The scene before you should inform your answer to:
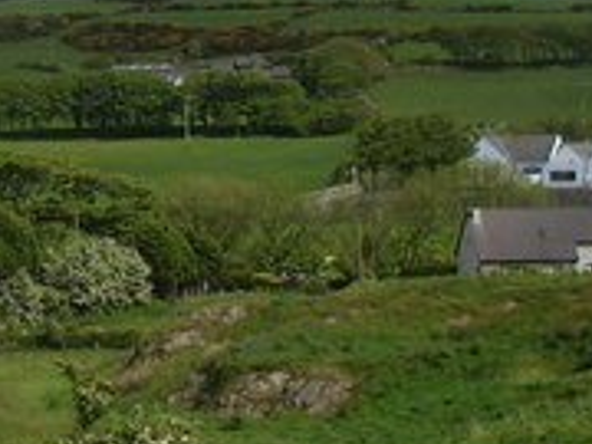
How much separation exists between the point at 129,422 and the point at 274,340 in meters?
25.7

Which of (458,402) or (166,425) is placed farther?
(458,402)

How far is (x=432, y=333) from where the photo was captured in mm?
57053

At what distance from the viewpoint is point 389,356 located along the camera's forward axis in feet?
177

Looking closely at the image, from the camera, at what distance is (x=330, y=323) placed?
197ft

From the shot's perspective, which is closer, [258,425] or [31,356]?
[258,425]

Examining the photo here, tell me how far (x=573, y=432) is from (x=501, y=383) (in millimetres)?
7384

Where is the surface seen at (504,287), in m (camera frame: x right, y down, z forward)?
(5.58, 1.76, 62.27)

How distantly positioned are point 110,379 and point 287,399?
12729mm

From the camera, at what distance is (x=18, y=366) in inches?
2699

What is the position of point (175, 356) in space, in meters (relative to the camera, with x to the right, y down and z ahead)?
(-3.26, 3.67, 61.53)

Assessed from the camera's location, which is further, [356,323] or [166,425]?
[356,323]

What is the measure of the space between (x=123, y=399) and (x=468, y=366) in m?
10.1

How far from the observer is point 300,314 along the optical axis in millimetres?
62478

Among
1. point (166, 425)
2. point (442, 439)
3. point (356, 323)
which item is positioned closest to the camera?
point (166, 425)

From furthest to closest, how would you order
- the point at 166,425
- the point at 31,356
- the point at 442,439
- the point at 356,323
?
the point at 31,356, the point at 356,323, the point at 442,439, the point at 166,425

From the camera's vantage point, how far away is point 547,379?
4990 cm

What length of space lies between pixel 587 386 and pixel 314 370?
830 cm

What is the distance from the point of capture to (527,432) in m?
43.4

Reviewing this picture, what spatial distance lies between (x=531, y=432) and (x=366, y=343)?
43.1 feet

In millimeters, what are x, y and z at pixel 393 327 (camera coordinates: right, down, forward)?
(2455, 2697, 58823)

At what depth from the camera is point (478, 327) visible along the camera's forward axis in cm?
5691

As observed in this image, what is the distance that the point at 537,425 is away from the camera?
43968 millimetres
